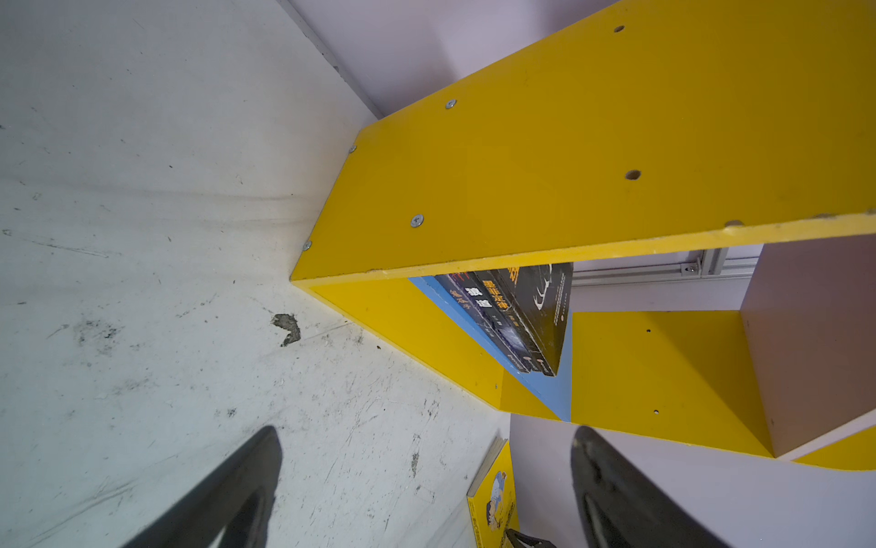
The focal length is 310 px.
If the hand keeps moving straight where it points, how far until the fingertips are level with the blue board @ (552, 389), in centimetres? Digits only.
28.3

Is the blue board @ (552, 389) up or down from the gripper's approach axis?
down

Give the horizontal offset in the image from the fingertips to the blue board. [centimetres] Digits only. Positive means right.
19.3

